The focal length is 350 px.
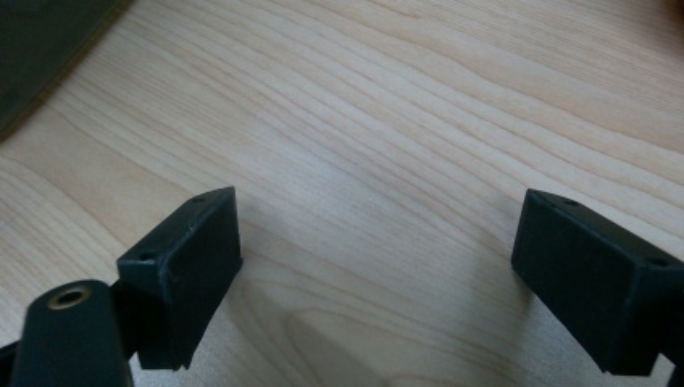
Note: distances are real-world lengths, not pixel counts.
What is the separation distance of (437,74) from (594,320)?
99 mm

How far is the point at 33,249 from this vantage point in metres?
0.103

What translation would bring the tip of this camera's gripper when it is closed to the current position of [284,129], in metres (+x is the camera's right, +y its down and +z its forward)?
(-0.029, -0.029, 0.011)

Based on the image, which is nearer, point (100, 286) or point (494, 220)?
point (100, 286)

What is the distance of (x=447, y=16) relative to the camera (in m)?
0.152

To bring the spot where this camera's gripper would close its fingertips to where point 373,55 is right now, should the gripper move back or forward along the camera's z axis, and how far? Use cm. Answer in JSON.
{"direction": "forward", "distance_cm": 2.8}

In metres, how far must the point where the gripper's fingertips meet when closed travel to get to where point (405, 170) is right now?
0.019

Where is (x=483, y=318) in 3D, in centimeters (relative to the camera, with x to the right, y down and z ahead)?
(3.8, 3.4, 9.4)

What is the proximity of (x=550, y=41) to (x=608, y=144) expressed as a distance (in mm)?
52

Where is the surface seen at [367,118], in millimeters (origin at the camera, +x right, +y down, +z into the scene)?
(9, -27, 125)

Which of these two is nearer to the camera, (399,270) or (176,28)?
(399,270)

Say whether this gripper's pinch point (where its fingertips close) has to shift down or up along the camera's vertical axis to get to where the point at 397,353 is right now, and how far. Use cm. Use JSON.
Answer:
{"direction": "down", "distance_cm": 3.5}

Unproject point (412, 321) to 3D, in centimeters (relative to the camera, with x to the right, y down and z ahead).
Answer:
(1.9, 3.4, 9.3)

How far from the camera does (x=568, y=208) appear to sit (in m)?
0.075

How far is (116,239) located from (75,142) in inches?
1.73

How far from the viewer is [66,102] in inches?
5.12

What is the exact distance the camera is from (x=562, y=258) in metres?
0.074

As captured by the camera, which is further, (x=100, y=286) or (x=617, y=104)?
(x=617, y=104)

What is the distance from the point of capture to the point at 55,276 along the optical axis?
10.0 cm

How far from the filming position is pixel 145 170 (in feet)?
0.380

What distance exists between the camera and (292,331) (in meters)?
0.092

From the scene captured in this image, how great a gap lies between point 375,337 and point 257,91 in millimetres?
95

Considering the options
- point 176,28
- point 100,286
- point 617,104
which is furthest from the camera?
point 176,28

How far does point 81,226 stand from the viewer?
10.7cm

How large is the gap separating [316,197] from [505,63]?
0.094 m

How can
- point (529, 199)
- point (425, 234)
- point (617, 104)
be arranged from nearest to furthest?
point (529, 199)
point (425, 234)
point (617, 104)
